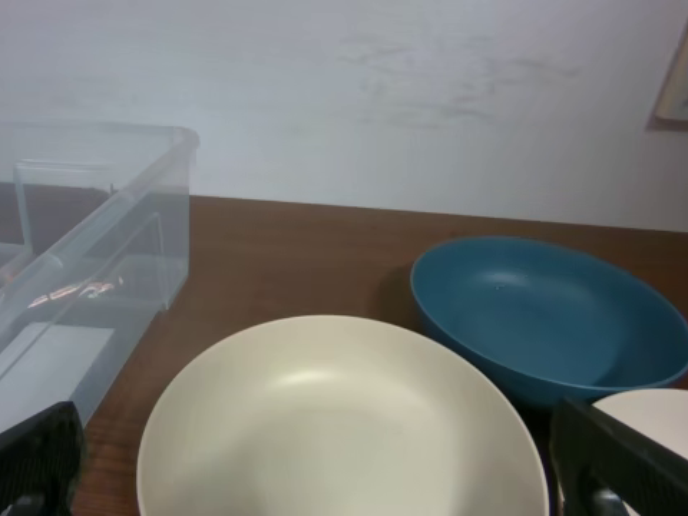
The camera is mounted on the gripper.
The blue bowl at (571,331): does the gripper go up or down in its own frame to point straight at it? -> In gripper coordinates, pointing straight at the blue bowl at (571,331) requires the gripper to move down.
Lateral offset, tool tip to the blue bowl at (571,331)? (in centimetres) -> For the fingers to line up with the blue bowl, the hand should shift 22.7 centimeters to the right.
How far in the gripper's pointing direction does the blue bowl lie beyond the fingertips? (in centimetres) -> For the fingertips to be even with the blue bowl, the arm must advance 26.7 centimeters.
